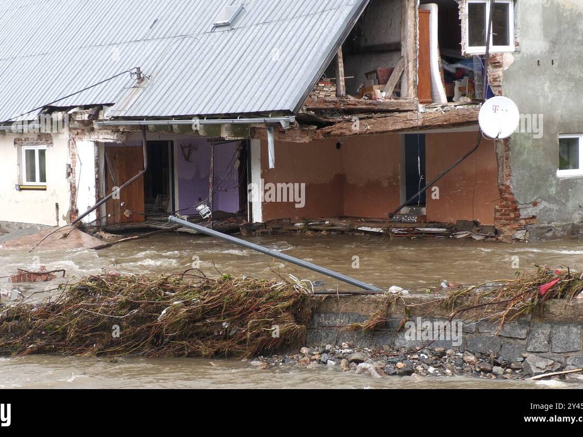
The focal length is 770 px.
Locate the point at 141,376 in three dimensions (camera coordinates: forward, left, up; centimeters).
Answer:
(813, 159, -168)

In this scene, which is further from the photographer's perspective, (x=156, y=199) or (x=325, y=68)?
(x=156, y=199)

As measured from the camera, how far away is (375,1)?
598 inches

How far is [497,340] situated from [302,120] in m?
6.71

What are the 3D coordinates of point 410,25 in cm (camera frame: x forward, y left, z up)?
(1436, -223, 360)

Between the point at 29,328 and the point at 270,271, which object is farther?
the point at 270,271

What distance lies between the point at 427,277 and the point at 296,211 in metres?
6.12

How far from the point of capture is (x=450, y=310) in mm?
8442

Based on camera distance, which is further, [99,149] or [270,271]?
[99,149]

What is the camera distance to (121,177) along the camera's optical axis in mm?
18018

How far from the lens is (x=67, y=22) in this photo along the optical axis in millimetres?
21053

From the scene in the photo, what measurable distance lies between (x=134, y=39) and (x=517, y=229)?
1003 centimetres

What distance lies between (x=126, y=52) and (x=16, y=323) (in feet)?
33.9

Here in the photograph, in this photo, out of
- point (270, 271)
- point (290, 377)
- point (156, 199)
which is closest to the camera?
point (290, 377)

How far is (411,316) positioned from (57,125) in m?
11.3

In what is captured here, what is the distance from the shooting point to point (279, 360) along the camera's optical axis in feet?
28.4

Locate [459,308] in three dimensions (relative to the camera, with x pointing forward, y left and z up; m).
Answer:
(8.37, -1.83, -0.98)

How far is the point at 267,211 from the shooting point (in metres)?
16.7

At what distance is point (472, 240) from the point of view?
49.3 feet

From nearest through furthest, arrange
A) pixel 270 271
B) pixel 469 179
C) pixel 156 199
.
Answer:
1. pixel 270 271
2. pixel 469 179
3. pixel 156 199

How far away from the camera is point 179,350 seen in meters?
8.85

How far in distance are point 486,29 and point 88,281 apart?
8.83 meters
